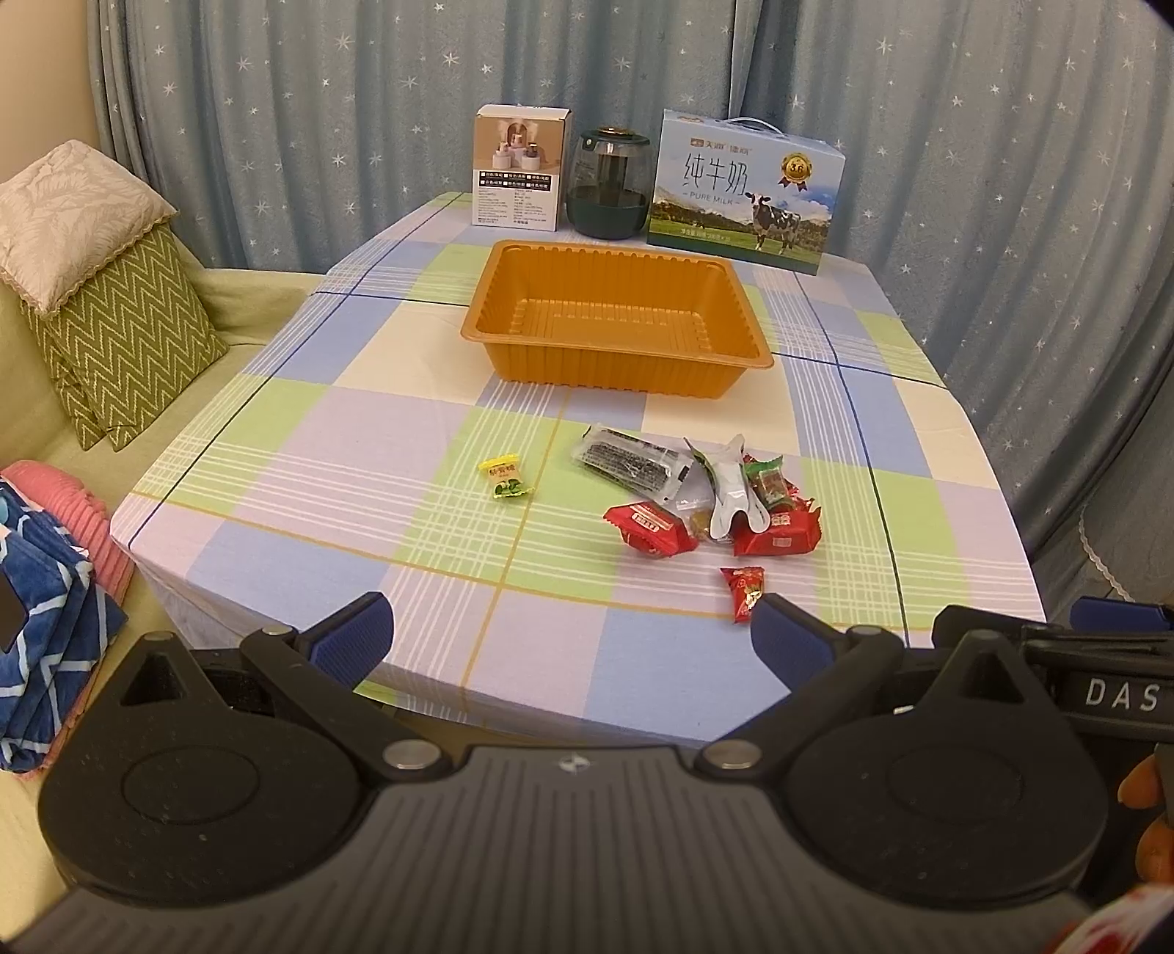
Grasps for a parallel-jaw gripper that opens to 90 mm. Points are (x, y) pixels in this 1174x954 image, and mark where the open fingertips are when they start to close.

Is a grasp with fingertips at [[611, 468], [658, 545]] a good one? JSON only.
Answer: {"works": false, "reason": "finger_hits_object"}

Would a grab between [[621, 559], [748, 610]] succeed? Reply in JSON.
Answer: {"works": false, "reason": "finger_hits_object"}

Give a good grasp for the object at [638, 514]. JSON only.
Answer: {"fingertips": [[599, 525], [681, 564]]}

